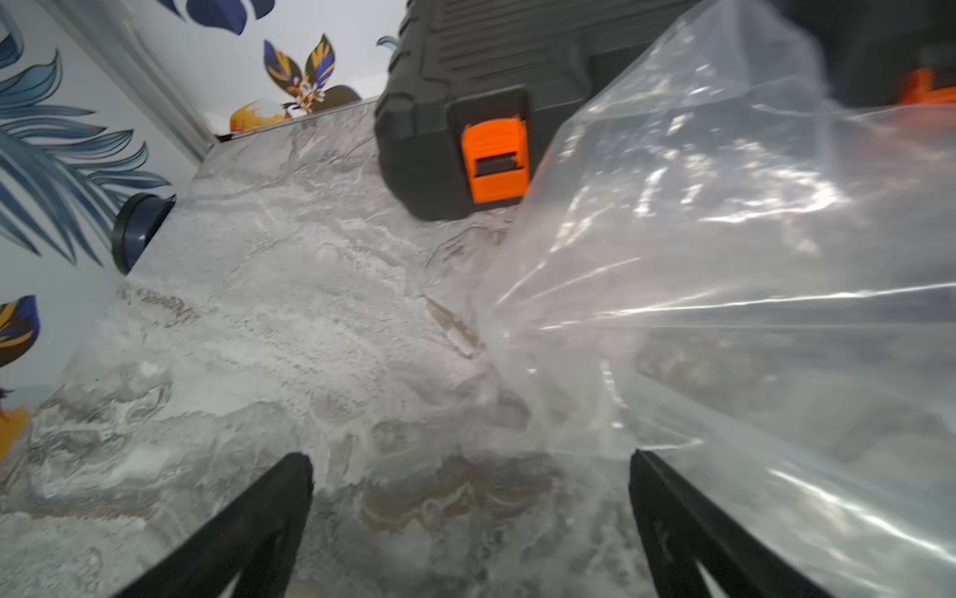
quick check: the black case at <489, 59> left or right of the tool tip
Tell me briefly.
Right, no doubt.
Tell me how much farther the gripper must advance to line up with the black case at <489, 59>. Tell me briefly.
Something like 180 mm.
